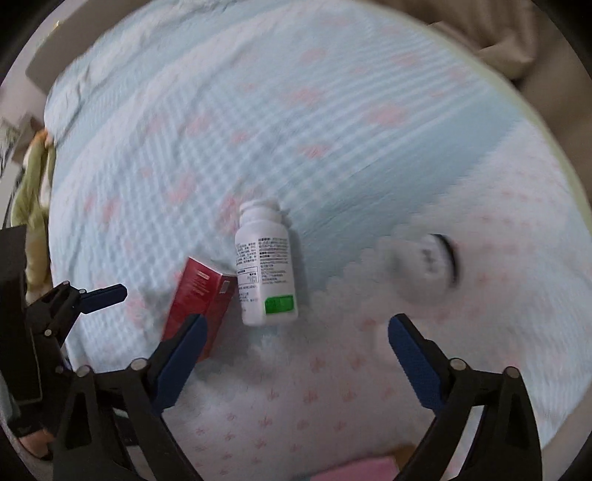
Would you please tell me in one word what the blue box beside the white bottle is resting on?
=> Red
For the bottle at pixel column 265, row 266 and pixel column 384, row 121, which is farther from the camera?
=> pixel column 384, row 121
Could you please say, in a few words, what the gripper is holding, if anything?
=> Nothing; it's open
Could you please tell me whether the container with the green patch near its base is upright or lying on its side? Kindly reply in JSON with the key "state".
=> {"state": "upright"}
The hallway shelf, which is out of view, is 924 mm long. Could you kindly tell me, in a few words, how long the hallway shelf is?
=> 924 mm
Of the jar at pixel column 426, row 266 and pixel column 170, row 282, which sits deeper in the scene?
=> pixel column 170, row 282
how far away is pixel column 170, row 282 from pixel column 384, row 121
[centimeters] Just the number.
=> 30.8
